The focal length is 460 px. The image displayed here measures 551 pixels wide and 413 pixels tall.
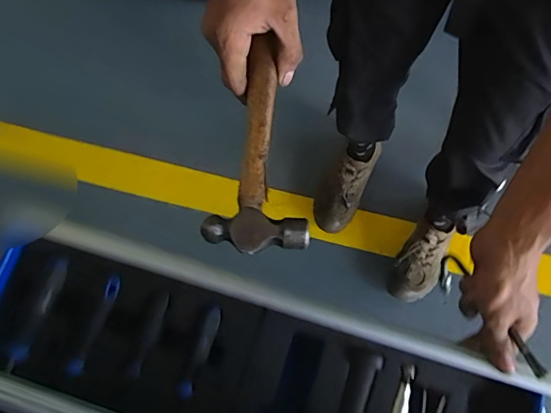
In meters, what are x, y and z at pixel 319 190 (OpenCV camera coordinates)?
(0.112, -0.039, 1.158)

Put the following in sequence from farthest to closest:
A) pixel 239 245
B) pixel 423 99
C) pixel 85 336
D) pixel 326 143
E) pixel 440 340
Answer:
pixel 326 143, pixel 423 99, pixel 85 336, pixel 440 340, pixel 239 245

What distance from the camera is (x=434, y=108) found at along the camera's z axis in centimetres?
107.5

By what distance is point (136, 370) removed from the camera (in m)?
0.505

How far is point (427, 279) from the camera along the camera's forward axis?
1076 mm

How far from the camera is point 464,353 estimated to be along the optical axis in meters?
0.441

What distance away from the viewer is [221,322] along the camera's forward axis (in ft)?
1.678

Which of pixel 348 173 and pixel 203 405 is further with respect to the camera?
pixel 348 173

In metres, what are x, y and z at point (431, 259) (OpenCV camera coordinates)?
(0.369, 0.125, 1.075)

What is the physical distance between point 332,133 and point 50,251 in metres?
0.785

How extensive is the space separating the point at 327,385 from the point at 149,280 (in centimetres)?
22.4

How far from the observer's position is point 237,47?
0.406 m

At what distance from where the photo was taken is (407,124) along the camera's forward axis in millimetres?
1116

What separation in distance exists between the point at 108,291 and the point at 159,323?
0.066 meters

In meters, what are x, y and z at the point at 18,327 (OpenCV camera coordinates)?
(-0.276, 0.130, 0.523)

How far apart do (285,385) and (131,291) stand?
19.7cm

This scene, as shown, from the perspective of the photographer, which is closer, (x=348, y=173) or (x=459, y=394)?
(x=459, y=394)

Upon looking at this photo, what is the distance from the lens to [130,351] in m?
0.510

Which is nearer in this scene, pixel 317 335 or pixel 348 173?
pixel 317 335

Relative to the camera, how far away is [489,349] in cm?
43.6

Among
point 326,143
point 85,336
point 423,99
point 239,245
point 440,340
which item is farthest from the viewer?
point 326,143

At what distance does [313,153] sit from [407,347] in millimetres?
770

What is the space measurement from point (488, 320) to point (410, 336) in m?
0.078
